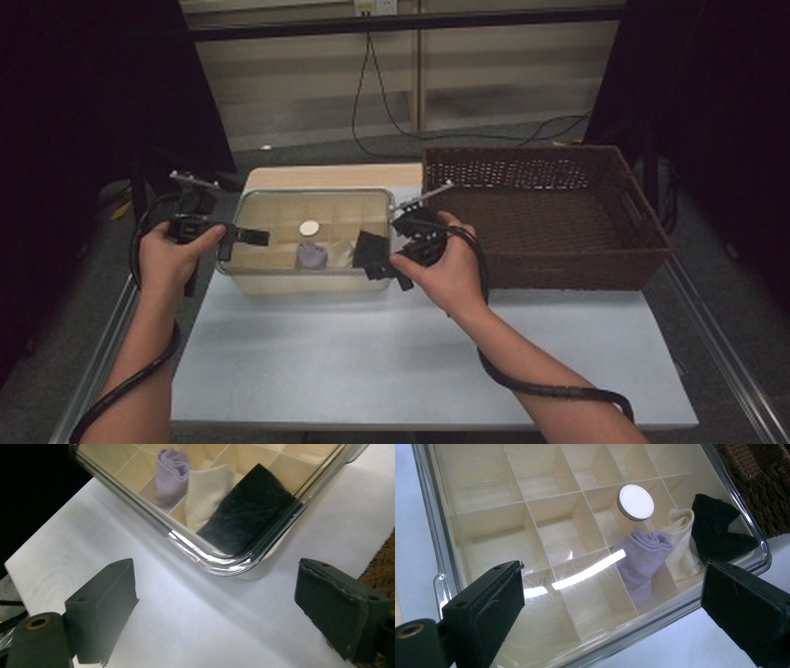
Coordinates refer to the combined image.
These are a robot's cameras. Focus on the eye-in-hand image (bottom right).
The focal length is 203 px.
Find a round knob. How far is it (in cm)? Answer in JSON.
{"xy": [635, 502], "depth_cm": 18.0}
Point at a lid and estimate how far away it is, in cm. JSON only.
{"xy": [581, 528], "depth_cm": 22.8}
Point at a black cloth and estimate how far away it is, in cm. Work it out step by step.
Location: (720, 530)
Endpoints: (694, 495), (734, 558)
Size in pixels = sqrt((734 - 694)^2 + (558 - 495)^2) = 75 px
Real size: about 8.4 cm
Distance = focal length * real size / size in pixels = 203 * 8.4 / 75 = 22.7 cm
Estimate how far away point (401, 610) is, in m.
0.167
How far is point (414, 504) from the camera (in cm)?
19.2
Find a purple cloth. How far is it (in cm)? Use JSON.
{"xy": [642, 556], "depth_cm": 18.0}
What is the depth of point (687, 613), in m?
0.163
